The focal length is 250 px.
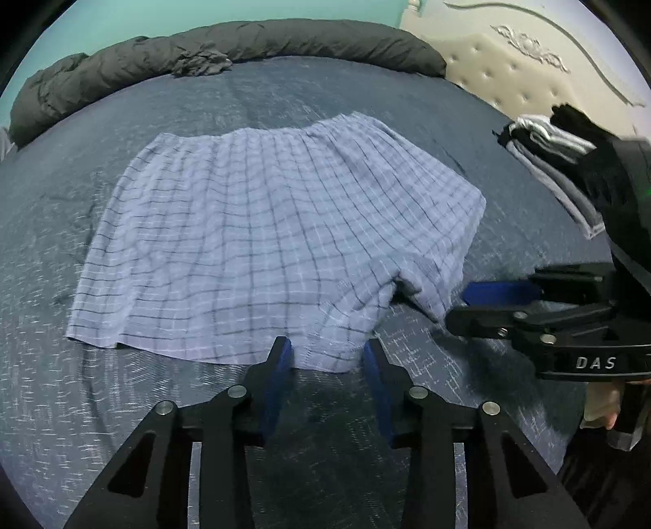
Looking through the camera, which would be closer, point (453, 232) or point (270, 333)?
point (270, 333)

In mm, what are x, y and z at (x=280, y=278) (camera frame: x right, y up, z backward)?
(-29, -2, -158)

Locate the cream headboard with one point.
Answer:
(529, 69)

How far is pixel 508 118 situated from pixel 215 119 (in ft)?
3.312

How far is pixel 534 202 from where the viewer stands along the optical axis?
1.061 ft

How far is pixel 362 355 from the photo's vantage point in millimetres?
143

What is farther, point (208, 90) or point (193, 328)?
point (208, 90)

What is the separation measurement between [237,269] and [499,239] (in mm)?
275

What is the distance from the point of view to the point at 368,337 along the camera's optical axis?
148 millimetres

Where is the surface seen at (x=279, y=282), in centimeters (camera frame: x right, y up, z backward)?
(-2.9, -0.4, -15.6)

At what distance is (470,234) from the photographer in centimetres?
23.0

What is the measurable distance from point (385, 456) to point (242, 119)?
1.294ft

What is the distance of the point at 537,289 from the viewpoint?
0.140 meters

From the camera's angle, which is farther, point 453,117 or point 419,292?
point 453,117

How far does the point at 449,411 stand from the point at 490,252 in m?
0.217

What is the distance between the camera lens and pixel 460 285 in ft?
0.634

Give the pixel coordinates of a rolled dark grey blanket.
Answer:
[228,52]

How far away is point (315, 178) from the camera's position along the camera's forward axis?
22.2 centimetres

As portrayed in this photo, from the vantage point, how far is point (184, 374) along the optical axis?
0.122m

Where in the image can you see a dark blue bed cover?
(81, 406)
